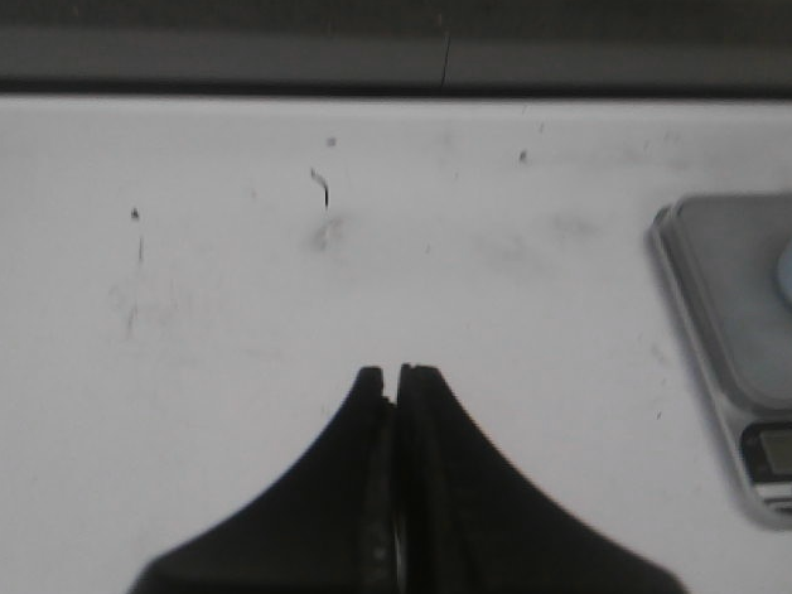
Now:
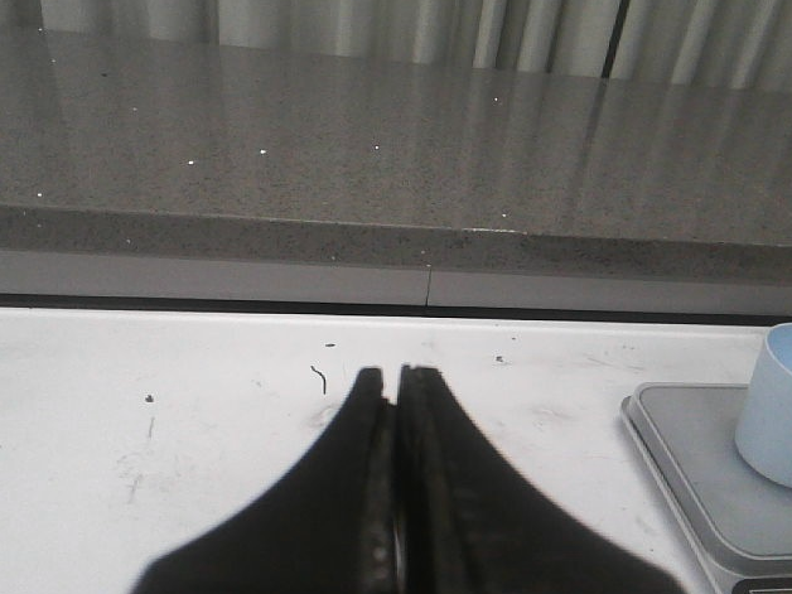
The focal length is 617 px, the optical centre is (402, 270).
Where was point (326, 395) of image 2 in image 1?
[328, 208]
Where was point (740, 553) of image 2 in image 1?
[756, 399]
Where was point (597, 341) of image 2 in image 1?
[638, 129]
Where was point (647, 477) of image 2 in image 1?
[671, 298]
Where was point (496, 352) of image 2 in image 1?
[520, 148]
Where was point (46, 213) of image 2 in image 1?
out of view
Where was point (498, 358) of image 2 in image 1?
[522, 156]
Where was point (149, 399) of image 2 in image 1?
[135, 214]
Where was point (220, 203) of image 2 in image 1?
out of view
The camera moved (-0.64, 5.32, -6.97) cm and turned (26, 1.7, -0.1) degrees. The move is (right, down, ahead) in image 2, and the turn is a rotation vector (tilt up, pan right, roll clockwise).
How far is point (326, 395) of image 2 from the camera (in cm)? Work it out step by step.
In image 1: (328, 208)
Lens distortion: small
Without the rotation = (328, 208) rotated by (-26, -1.7, 0.1) degrees = (304, 498)
Shift in y = 498 - 395 = 103 px
Pixels from centre = 498 - 270 = 228 px
Depth = (focal length × move down - pixels from centre × move ahead) / shift = (617 × 5.32 - 228 × (-6.97)) / 103 = (3282.44 - (-1589.16)) / 103 = 4871.6 / 103 = 47.3 cm
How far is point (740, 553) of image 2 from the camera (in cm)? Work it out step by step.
In image 1: (756, 399)
Lens distortion: small
Without the rotation = (756, 399) rotated by (-26, -1.7, 0.1) degrees = (811, 743)
Shift in y = 743 - 553 = 190 px
Pixels from centre = 743 - 270 = 473 px
Depth = (focal length × move down - pixels from centre × move ahead) / shift = (617 × 5.32 - 473 × (-6.97)) / 190 = (3282.44 - (-3296.81)) / 190 = 6579.25 / 190 = 34.6 cm
